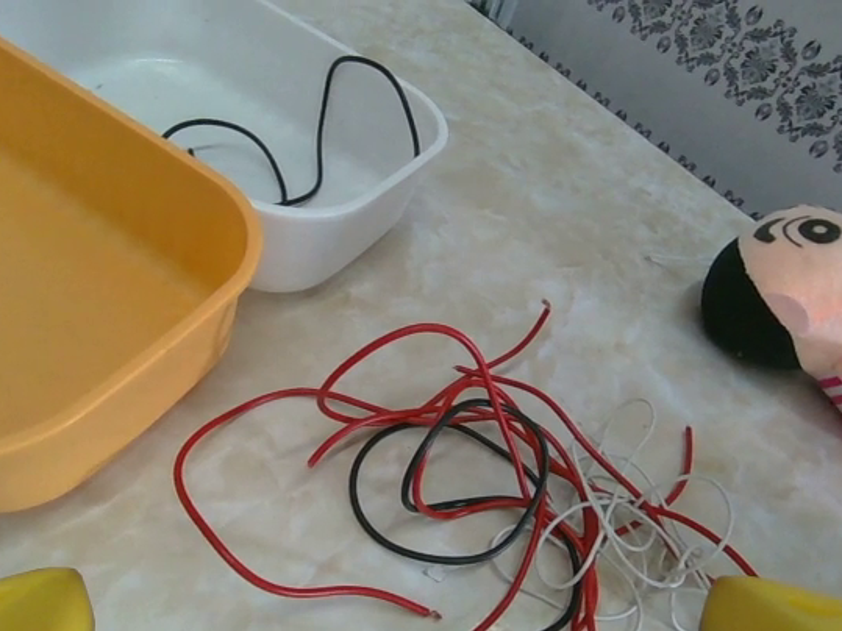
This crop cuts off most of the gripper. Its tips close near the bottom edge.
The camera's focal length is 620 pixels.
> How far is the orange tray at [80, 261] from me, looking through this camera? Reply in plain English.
In camera coordinates, the orange tray at [80, 261] has a depth of 0.292 m.
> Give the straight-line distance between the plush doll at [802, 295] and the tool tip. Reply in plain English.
Right now, the plush doll at [802, 295] is 0.327 m from the gripper tips.
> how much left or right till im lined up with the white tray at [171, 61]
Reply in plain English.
Lining my fingers up with the white tray at [171, 61] takes a sideways move of 0.154 m to the left.
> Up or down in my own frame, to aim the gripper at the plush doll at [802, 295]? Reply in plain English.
In the gripper's frame, the vertical direction toward the plush doll at [802, 295] is down.
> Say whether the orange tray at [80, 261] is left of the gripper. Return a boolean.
true
